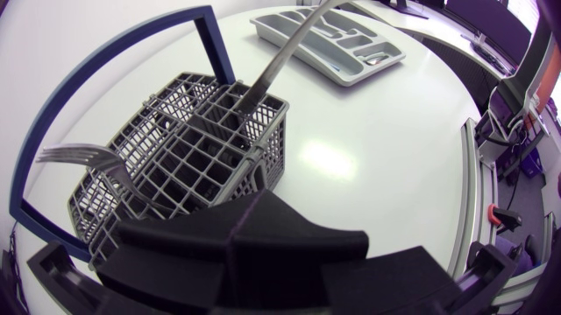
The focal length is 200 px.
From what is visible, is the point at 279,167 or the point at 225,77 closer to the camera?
the point at 225,77

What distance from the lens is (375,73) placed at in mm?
400

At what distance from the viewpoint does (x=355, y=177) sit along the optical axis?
25.5cm

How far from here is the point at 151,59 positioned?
0.51 m

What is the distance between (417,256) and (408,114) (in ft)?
1.25

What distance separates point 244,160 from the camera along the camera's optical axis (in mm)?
138

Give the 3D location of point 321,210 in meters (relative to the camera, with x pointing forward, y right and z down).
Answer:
(0.232, 0.061, 0.084)

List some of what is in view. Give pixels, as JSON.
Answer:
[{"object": "silver utensil", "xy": [281, 57]}]

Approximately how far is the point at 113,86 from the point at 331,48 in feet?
2.15

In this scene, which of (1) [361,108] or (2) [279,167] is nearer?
(2) [279,167]

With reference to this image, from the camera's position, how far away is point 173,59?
48.7 centimetres

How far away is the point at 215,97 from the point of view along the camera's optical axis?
0.591 feet

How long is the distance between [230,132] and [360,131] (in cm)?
23.0

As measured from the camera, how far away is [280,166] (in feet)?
0.77

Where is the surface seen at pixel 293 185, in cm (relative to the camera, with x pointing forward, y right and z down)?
(25.4, 2.7, 5.6)

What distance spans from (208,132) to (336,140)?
199 mm

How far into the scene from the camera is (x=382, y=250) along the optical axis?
192mm

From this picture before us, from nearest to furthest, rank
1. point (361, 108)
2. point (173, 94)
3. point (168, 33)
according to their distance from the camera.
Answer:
point (173, 94) < point (361, 108) < point (168, 33)
